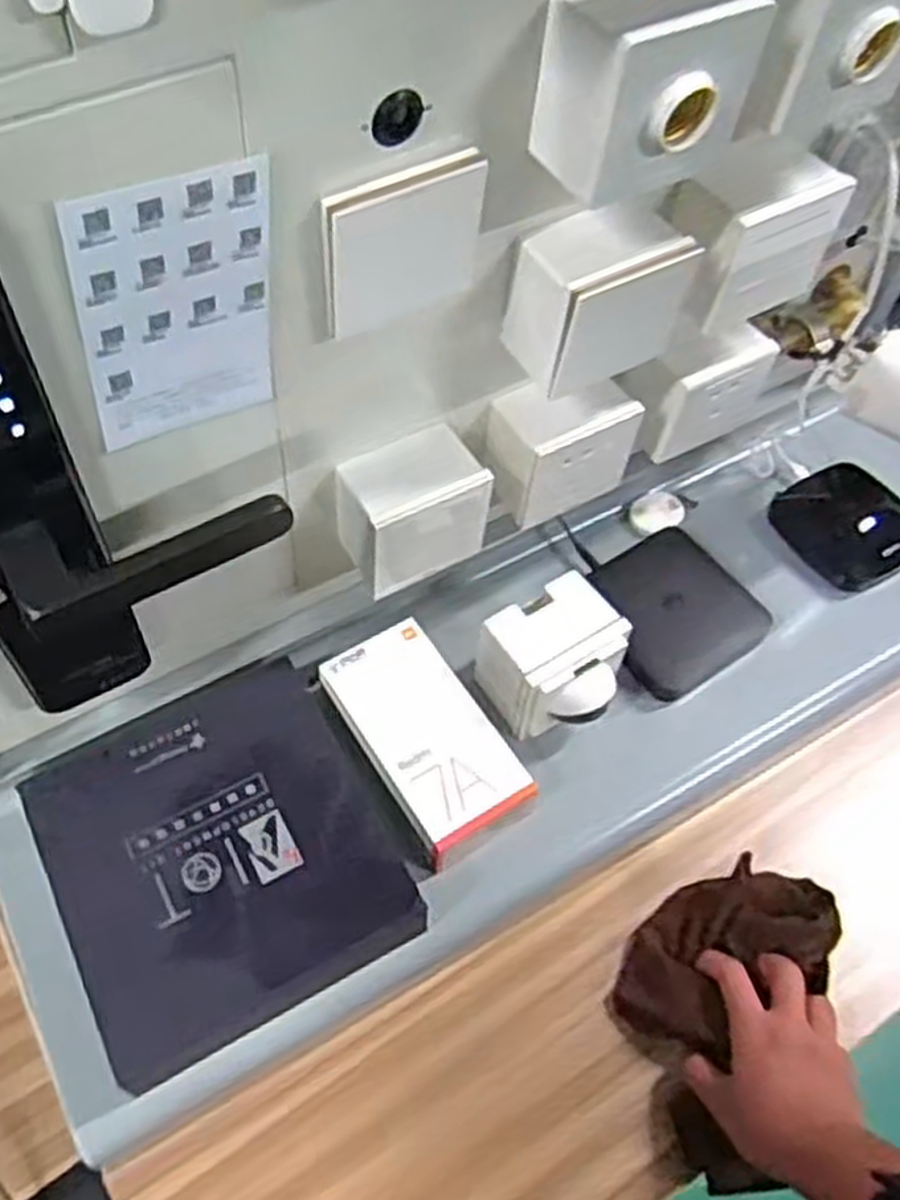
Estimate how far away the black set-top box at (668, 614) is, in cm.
76.7
